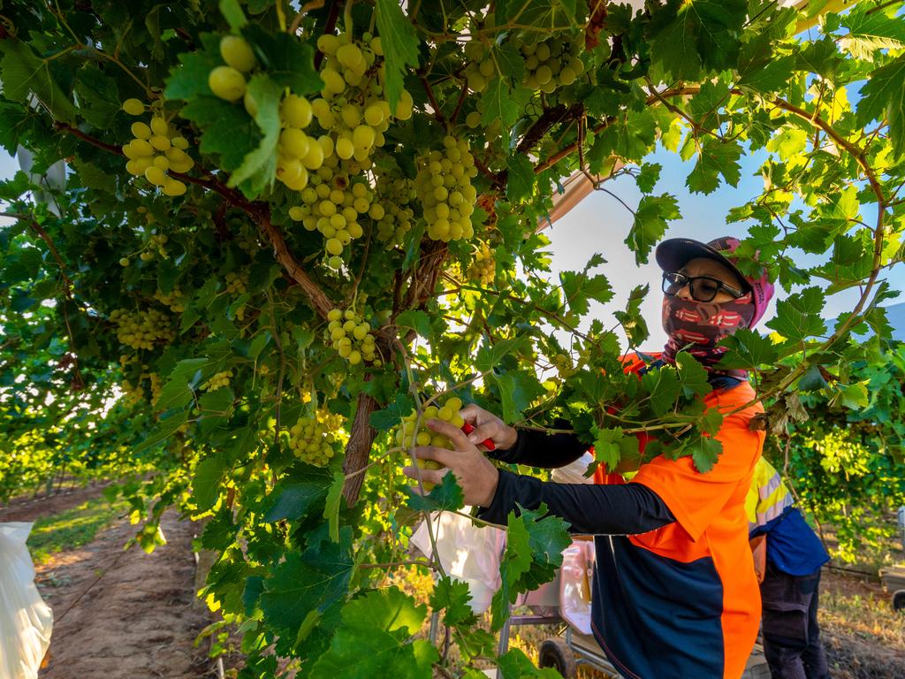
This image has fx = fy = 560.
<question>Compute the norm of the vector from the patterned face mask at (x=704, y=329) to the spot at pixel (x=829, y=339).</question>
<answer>I'd say 42.3 centimeters.</answer>
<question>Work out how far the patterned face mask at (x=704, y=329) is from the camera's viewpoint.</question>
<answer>Roughly 125.0 centimeters from the viewpoint.</answer>
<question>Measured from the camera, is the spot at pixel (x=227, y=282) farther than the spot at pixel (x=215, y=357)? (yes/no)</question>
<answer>yes</answer>
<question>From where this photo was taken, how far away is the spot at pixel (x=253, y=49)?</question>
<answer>Maybe 36.4 centimeters.</answer>
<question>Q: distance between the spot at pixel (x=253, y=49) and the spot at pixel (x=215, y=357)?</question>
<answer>Straight line: 62.8 centimeters.</answer>
